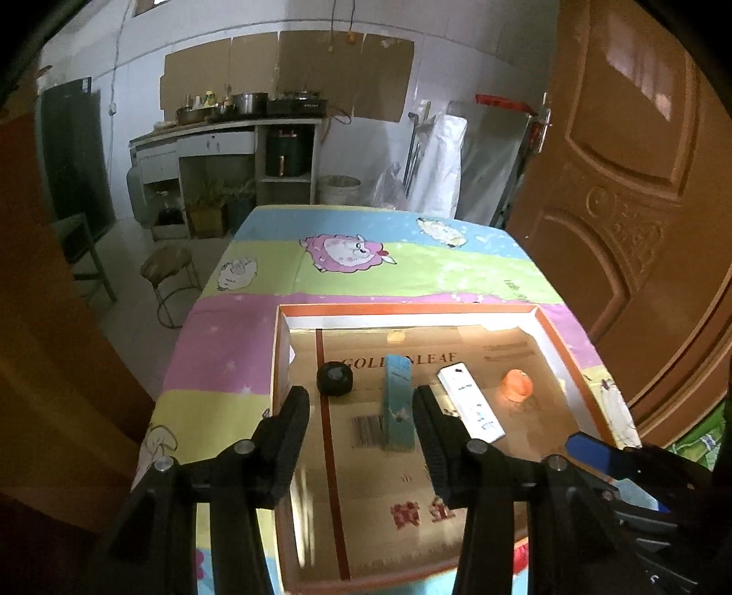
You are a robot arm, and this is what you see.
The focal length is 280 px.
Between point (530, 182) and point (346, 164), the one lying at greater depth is point (346, 164).
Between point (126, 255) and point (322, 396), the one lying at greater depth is point (126, 255).
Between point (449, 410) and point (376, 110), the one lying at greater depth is point (376, 110).
